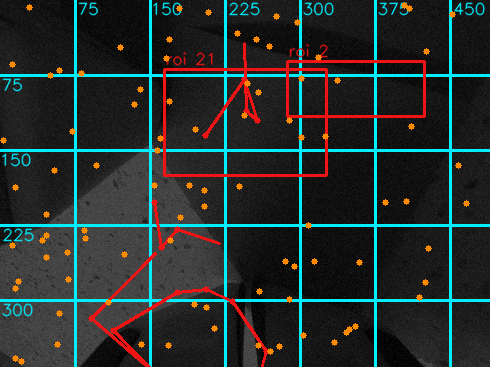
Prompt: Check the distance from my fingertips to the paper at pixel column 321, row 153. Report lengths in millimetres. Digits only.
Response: 52

